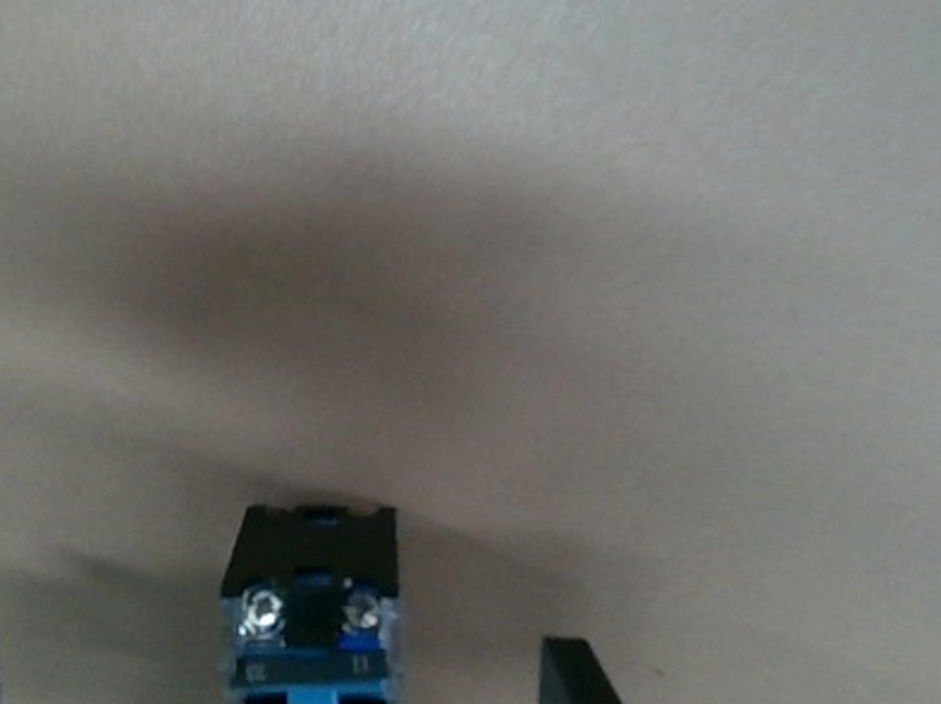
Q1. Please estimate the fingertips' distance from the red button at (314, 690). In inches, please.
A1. 0.6in.

